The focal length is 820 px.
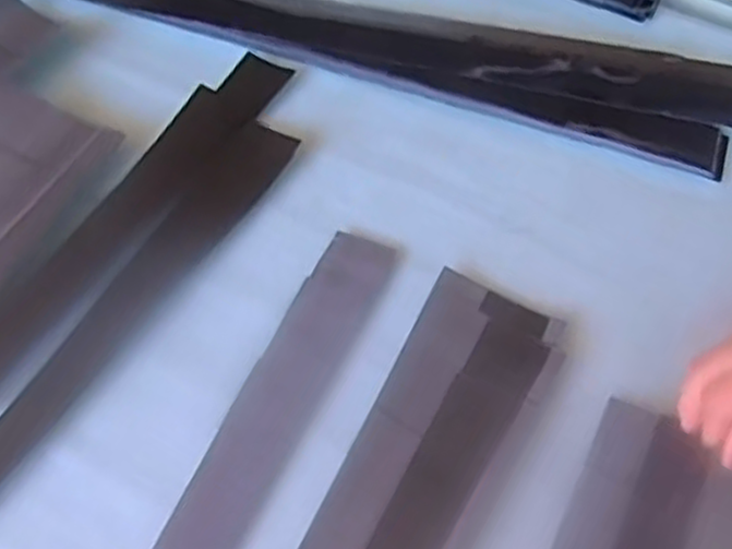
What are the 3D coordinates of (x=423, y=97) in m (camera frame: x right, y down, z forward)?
(0.048, -0.144, 0.664)

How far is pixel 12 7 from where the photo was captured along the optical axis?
0.766m

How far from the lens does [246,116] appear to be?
26.61 inches

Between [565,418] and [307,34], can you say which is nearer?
[565,418]

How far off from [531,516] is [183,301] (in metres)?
0.279

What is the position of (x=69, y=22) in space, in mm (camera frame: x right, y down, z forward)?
(-259, -223, 753)

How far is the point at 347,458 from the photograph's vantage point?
521 mm

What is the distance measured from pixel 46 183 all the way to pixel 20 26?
19.4cm

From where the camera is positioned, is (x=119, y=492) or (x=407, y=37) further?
(x=407, y=37)

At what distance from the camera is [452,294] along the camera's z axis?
56.4 cm

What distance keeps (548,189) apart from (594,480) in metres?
0.228

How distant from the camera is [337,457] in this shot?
531 mm

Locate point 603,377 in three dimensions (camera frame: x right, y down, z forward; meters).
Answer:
(0.160, 0.069, 0.539)

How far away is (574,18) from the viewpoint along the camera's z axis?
0.705 metres

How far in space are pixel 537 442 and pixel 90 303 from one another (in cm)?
32.2

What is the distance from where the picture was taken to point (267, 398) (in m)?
0.534

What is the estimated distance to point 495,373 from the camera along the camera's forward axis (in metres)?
0.541

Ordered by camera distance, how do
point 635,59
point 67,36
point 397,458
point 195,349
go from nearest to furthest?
point 397,458 → point 195,349 → point 635,59 → point 67,36

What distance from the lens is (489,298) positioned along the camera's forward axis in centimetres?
55.8

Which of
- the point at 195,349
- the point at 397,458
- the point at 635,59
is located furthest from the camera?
the point at 635,59

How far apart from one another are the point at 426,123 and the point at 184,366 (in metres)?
0.262

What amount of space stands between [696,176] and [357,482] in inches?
13.49

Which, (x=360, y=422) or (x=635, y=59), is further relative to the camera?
(x=635, y=59)
